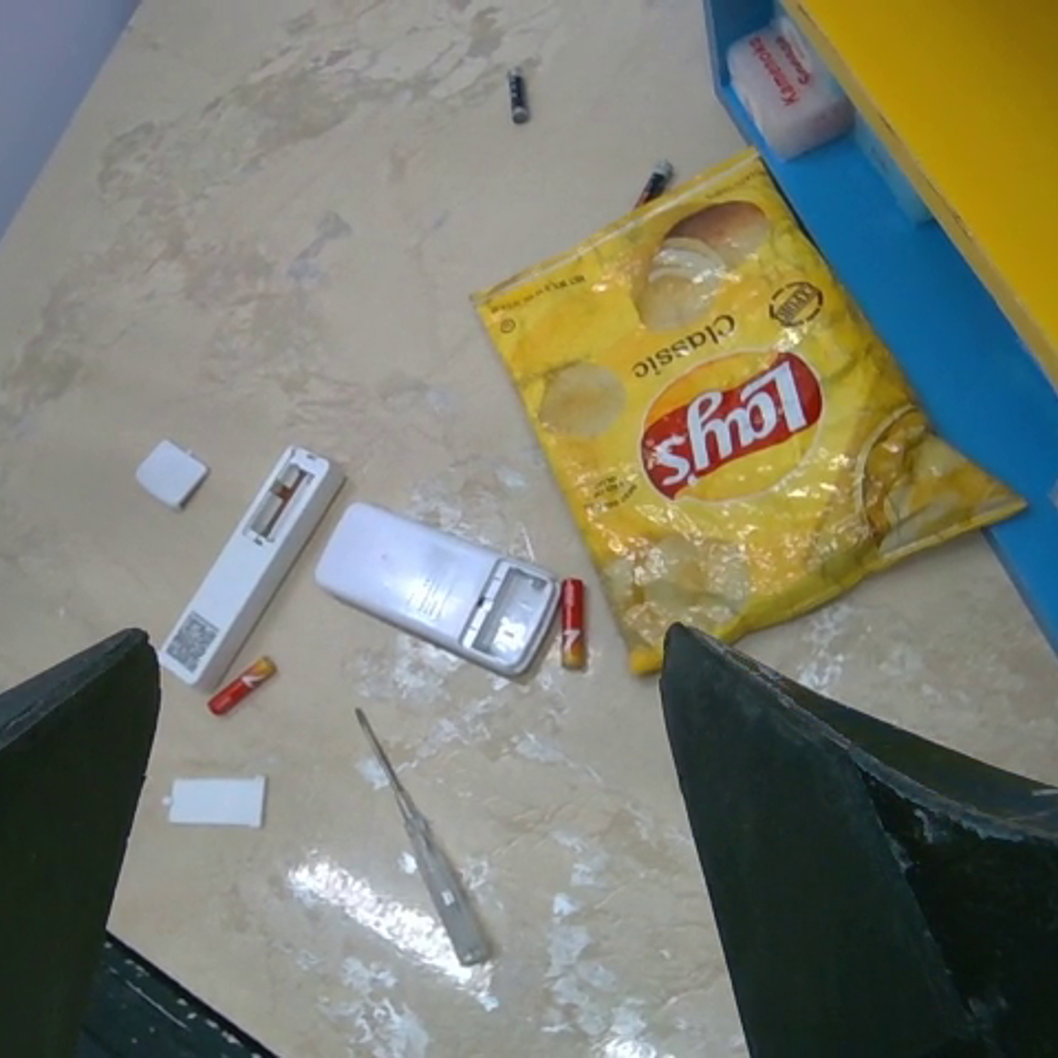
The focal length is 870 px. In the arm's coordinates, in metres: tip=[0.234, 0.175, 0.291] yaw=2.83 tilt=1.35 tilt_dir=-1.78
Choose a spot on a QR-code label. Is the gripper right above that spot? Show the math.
QR-code label: pixel (199, 633)
Where the gripper would land: (671, 833)
Gap right in the image ~ -0.243 m
Gap up in the image ~ 0.117 m
Image right, in the arm's axes = (cos(yaw), sin(yaw)) = (cos(2.83), sin(2.83)) = (-0.952, 0.307)
Image up, in the arm's axes = (-sin(yaw), cos(yaw)) = (-0.307, -0.952)
Move = gap right * image right + gap up * image up = -0.243 * (-0.952, 0.307) + 0.117 * (-0.307, -0.952) = (0.195, -0.186) m
Goal = tip + move = (0.234, 0.175) + (0.195, -0.186) = (0.429, -0.011) m
Length of the move = sqrt(0.195**2 + (-0.186)**2) = 0.269 m
Lined up (within 0.02 m)? 0.269 >= 0.02, so no
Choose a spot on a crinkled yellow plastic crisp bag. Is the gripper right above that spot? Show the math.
Crinkled yellow plastic crisp bag: pixel (746, 457)
Where the gripper would land: (671, 833)
Gap right in the image ~ 0.058 m
Gap up in the image ~ 0.158 m
Image right, in the arm's axes = (cos(yaw), sin(yaw)) = (cos(2.83), sin(2.83)) = (-0.952, 0.307)
Image up, in the arm's axes = (-sin(yaw), cos(yaw)) = (-0.307, -0.952)
Move = gap right * image right + gap up * image up = 0.058 * (-0.952, 0.307) + 0.158 * (-0.307, -0.952) = (-0.104, -0.133) m
Goal = tip + move = (0.234, 0.175) + (-0.104, -0.133) = (0.130, 0.042) m
Length of the move = sqrt((-0.104)**2 + (-0.133)**2) = 0.169 m
Lined up (within 0.02 m)? 0.169 >= 0.02, so no
